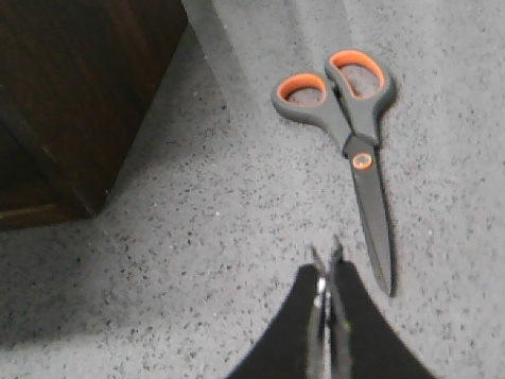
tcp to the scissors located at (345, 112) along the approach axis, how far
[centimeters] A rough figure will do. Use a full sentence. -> The scissors located at (345, 112) lies ahead of the gripper tips, along the gripper axis, by 22 centimeters.
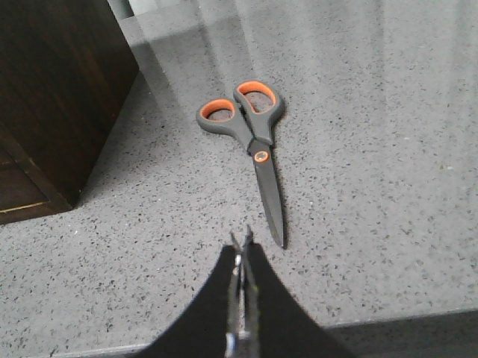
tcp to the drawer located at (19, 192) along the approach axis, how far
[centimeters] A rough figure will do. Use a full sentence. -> The drawer located at (19, 192) lies ahead of the gripper tips, along the gripper axis, by 16 centimeters.
